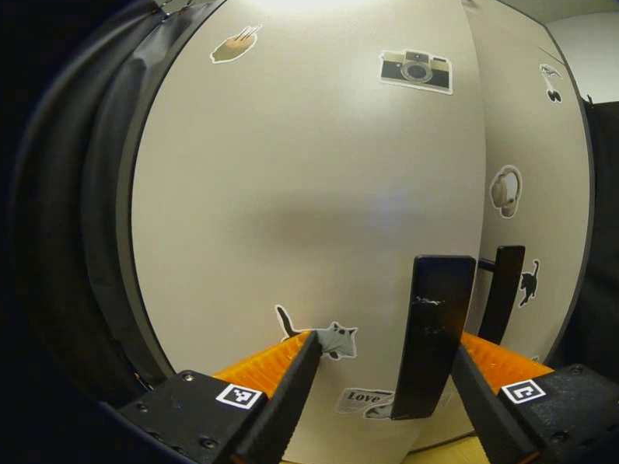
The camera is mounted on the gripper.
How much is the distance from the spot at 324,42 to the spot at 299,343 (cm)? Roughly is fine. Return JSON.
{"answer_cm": 21}
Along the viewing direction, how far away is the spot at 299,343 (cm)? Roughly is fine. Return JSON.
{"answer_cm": 13}
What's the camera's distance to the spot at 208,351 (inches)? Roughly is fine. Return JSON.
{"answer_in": 6}
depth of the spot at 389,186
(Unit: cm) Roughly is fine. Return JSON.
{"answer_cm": 12}
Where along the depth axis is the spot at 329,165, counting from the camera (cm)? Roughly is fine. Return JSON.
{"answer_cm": 13}
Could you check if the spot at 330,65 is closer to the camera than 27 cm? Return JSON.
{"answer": true}
